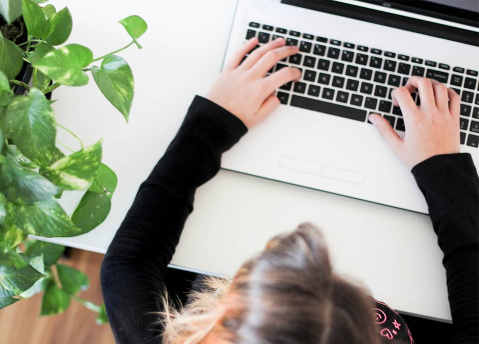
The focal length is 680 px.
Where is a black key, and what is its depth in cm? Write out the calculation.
Position in the image: (329, 108)
Endpoints: (291, 99), (364, 116)
Apparent size = √((364 - 291)² + (116 - 99)²) = 75 px
Physical size ≈ 9.9 cm
Distance = focal length × physical size / apparent size = 680 × 9.9 / 75 = 89.8 cm
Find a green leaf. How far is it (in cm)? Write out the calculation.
Position in the image: (32, 125)
Endpoints: (25, 96), (42, 164)
Apparent size = √((42 - 25)² + (164 - 96)²) = 70 px
Physical size ≈ 6.8 cm
Distance = focal length × physical size / apparent size = 680 × 6.8 / 70 = 66.1 cm
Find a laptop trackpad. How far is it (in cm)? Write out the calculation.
Position in the image: (321, 170)
Endpoints: (279, 160), (363, 179)
Apparent size = √((363 - 279)² + (179 - 160)²) = 86 px
Physical size ≈ 11.2 cm
Distance = focal length × physical size / apparent size = 680 × 11.2 / 86 = 88.6 cm
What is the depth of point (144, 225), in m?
0.852
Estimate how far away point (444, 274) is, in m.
0.888
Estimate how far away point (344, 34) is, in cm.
88.2
